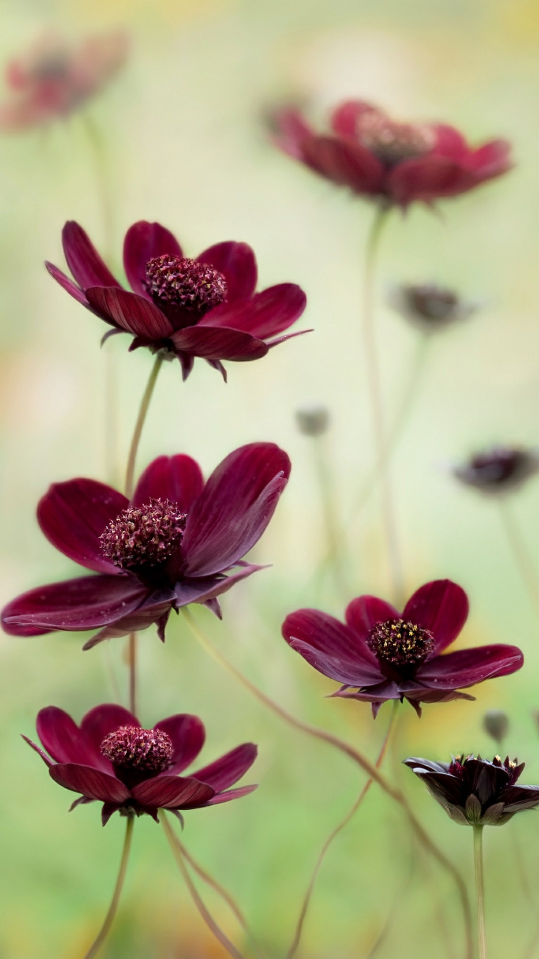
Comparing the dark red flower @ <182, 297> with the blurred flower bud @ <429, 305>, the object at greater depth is the blurred flower bud.
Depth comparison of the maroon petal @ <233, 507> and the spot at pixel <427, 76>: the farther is the spot at pixel <427, 76>.
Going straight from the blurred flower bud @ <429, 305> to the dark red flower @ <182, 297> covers 2.8 inches.
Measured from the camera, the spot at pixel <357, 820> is 9.0 inches away.
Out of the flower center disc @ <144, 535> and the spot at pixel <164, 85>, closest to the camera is the flower center disc @ <144, 535>.
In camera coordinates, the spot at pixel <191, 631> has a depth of 9.6 inches.
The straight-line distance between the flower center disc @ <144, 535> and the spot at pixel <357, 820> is 2.9 inches.
